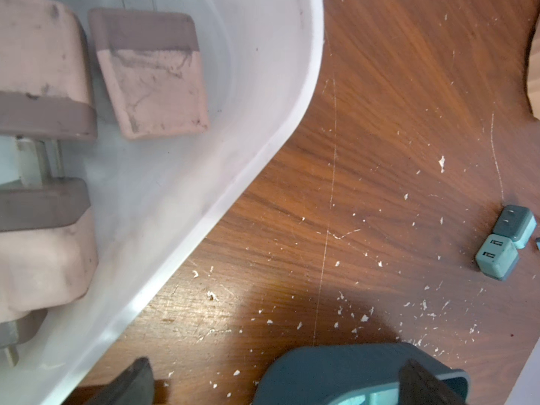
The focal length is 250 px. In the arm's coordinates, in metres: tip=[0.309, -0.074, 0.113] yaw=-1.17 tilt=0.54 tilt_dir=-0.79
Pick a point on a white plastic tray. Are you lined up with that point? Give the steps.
White plastic tray: pixel (264, 72)
Spot straight below the gripper: (208, 260)
Error right in the picture ≈ 0.027 m
Error up in the picture ≈ 0.105 m
Picture right, in the arm's axes = (cos(yaw), sin(yaw)) = (cos(-1.17), sin(-1.17)) = (0.390, -0.921)
Picture up, in the arm's axes = (-sin(yaw), cos(yaw)) = (0.921, 0.390)
Move = error right · picture right + error up · picture up = 0.027 · (0.390, -0.921) + 0.105 · (0.921, 0.390) = (0.107, 0.016) m
New position = tip + move = (0.309, -0.074) + (0.107, 0.016) = (0.416, -0.058) m
Length of the move = √(0.107² + 0.016²) = 0.108 m
Lined up (within 0.02 m)? 0.108 ≥ 0.02, so no
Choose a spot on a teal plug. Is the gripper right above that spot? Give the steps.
Teal plug: pixel (496, 257)
Spot straight below the gripper: (208, 260)
Error right in the picture ≈ 0.345 m
Error up in the picture ≈ -0.060 m
Picture right, in the arm's axes = (cos(yaw), sin(yaw)) = (cos(-1.17), sin(-1.17)) = (0.390, -0.921)
Picture up, in the arm's axes = (-sin(yaw), cos(yaw)) = (0.921, 0.390)
Move = error right · picture right + error up · picture up = 0.345 · (0.390, -0.921) + (-0.060) · (0.921, 0.390) = (0.079, -0.341) m
New position = tip + move = (0.309, -0.074) + (0.079, -0.341) = (0.388, -0.415) m
Length of the move = √(0.079² + (-0.341)²) = 0.350 m
Lined up (within 0.02 m)? 0.350 ≥ 0.02, so no
